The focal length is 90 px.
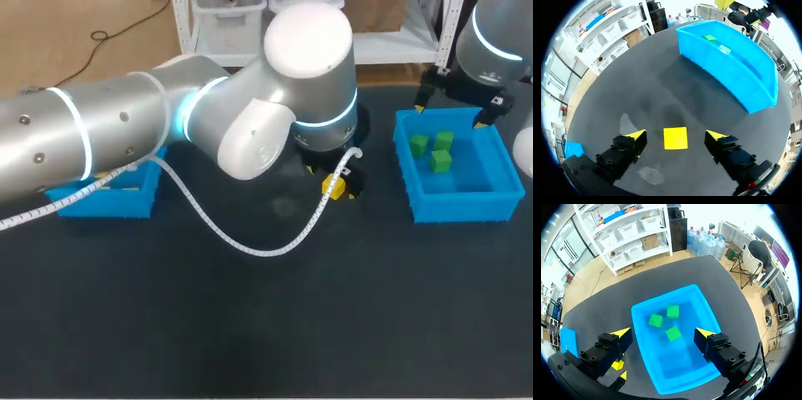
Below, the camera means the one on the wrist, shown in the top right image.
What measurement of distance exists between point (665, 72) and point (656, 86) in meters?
0.04

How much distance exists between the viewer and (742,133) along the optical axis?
0.398 ft

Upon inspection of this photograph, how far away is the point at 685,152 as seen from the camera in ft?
0.40

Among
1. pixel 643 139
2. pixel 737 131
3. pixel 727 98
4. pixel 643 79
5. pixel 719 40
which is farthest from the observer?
pixel 719 40

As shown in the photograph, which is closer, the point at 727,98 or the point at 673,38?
the point at 727,98

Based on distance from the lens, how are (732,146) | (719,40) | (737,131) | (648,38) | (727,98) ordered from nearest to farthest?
(732,146), (737,131), (727,98), (719,40), (648,38)

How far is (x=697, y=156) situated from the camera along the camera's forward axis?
118mm

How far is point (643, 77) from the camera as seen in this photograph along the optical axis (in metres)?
0.18

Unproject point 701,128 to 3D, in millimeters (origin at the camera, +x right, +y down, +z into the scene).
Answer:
(44, 49, 135)

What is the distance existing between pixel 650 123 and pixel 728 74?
0.533 ft

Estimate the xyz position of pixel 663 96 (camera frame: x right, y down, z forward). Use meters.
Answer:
(-0.023, -0.006, 0.162)

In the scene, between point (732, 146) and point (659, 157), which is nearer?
point (732, 146)

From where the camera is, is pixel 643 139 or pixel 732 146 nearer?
pixel 732 146

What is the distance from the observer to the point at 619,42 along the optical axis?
0.93m

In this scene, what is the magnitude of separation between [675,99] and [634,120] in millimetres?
88

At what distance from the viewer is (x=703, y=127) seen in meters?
0.14

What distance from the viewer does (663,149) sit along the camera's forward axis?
127 mm

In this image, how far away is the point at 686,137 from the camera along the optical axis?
10.5 cm

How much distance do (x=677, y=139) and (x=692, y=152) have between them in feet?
0.16

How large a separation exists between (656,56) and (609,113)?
0.612 feet

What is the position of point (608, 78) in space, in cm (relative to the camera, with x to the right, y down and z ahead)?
(-21.0, -6.6, 20.1)

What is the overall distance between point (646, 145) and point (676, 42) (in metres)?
0.28

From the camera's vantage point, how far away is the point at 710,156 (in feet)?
0.38
